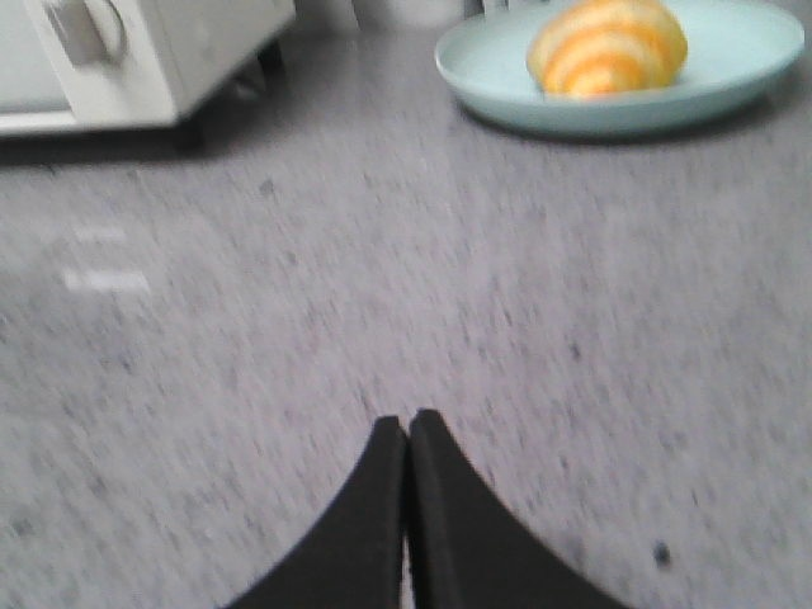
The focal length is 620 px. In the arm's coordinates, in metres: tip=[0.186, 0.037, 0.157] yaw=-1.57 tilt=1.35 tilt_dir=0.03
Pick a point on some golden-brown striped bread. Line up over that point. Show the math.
Golden-brown striped bread: pixel (602, 47)
Spot straight below the gripper: (445, 605)
Gap right in the image ≈ 0.104 m
Gap up in the image ≈ 0.252 m
Image right, in the arm's axes = (cos(yaw), sin(yaw)) = (cos(-1.57), sin(-1.57)) = (0.001, -1.000)
Image up, in the arm's axes = (-sin(yaw), cos(yaw)) = (1.000, 0.001)
Move = gap right * image right + gap up * image up = 0.104 * (0.001, -1.000) + 0.252 * (1.000, 0.001) = (0.252, -0.104) m
Target = tip + move = (0.186, 0.037) + (0.252, -0.104) = (0.438, -0.067) m
Distance to move = sqrt(0.252^2 + (-0.104)^2) = 0.273 m
Already lined up (within 0.02 m)? 0.273 >= 0.02, so no
